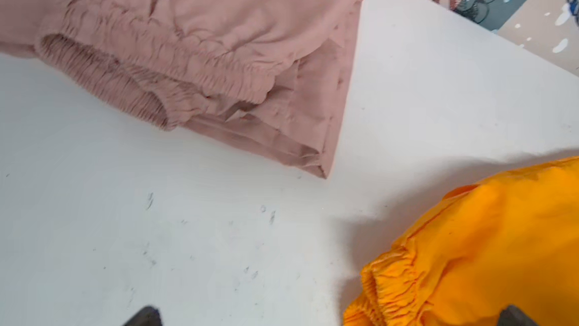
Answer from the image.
Question: The orange shorts @ (x=552, y=278) sits toward which compass direction, east or west, if this photo was taken with the camera level and looking north?
1. west
2. east
Answer: 2

Question: Using clock directions with 12 straight ahead, is the orange shorts @ (x=552, y=278) nearer 3 o'clock or 9 o'clock for someone in front of the camera facing it?
1. 3 o'clock
2. 9 o'clock
Answer: 2

